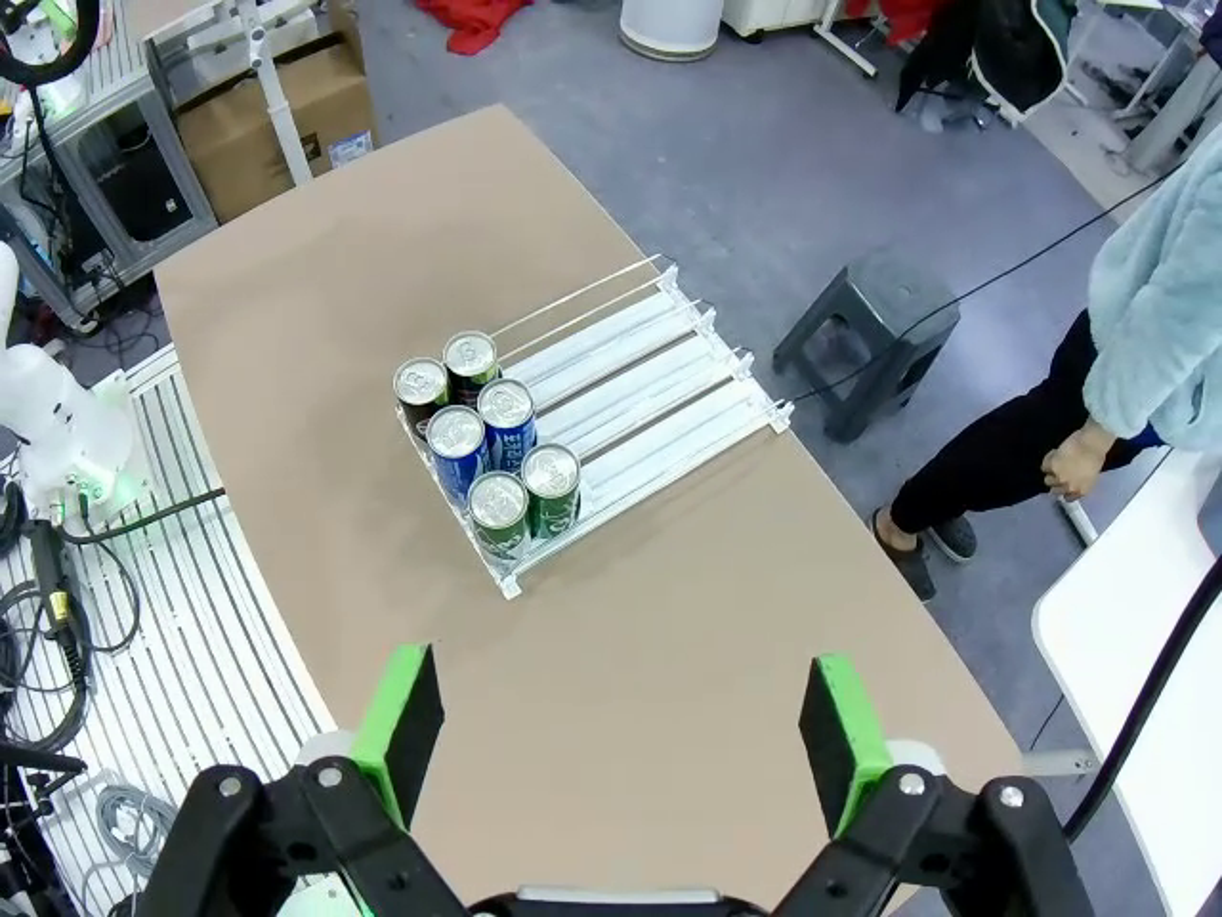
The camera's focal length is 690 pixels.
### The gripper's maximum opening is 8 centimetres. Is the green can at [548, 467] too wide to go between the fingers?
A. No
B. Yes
A.

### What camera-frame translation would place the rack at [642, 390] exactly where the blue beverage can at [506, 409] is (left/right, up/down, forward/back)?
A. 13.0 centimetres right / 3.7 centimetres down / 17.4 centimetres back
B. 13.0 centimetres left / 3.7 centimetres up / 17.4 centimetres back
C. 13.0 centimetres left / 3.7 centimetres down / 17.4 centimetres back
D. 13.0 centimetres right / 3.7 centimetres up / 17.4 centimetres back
C.

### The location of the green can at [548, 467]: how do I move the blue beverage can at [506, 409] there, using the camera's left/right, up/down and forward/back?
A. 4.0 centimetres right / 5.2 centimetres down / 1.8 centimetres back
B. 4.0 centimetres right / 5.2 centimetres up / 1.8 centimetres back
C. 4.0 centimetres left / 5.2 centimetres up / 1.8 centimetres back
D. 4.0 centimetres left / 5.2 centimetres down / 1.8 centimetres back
A.

